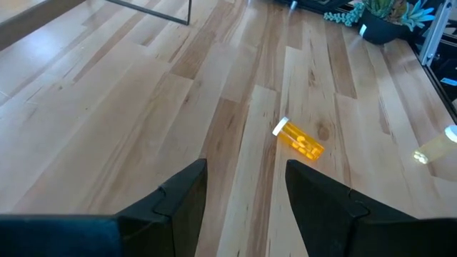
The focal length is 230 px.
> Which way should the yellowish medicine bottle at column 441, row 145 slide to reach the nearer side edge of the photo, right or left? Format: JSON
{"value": "right"}
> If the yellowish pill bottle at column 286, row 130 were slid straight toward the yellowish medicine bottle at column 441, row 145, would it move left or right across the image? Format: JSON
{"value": "right"}
